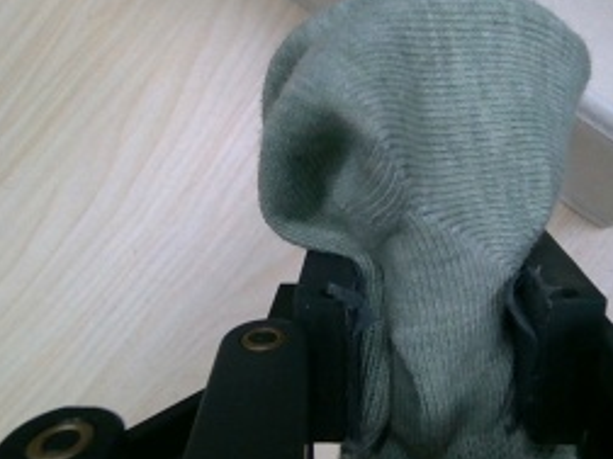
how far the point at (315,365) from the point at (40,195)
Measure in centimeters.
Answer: About 27.8 centimeters
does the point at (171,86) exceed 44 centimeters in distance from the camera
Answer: No
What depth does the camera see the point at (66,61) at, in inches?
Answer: About 12.5 inches
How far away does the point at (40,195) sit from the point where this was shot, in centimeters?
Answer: About 31.4 centimeters
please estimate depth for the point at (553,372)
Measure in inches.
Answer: About 3.0 inches
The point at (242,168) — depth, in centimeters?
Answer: About 29.5 centimeters
